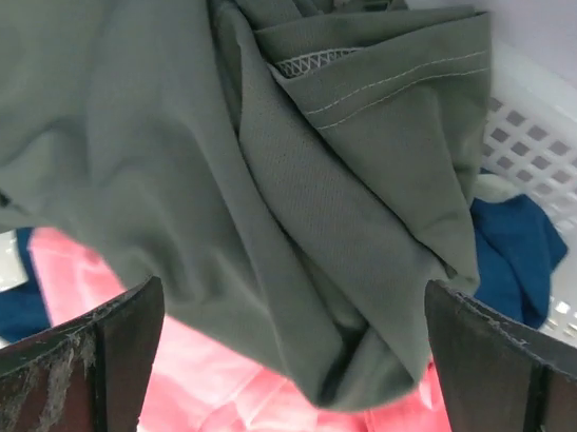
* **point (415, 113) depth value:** 0.164 meters
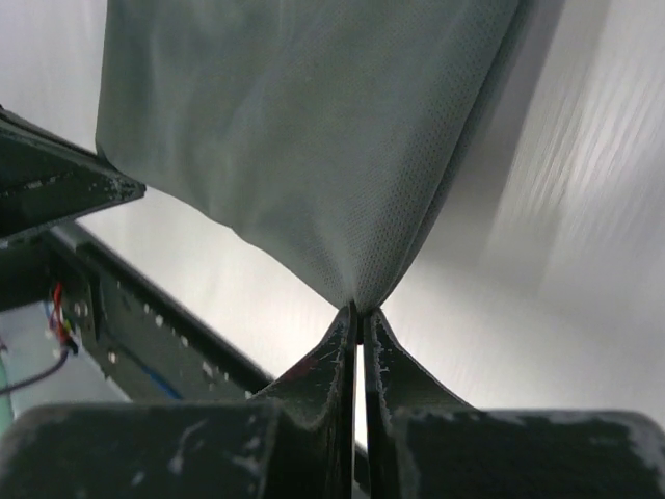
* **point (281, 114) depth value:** 0.192 meters
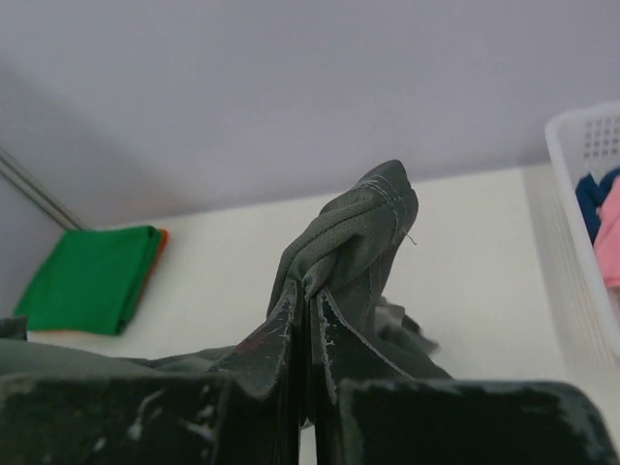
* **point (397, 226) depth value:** 0.154 meters
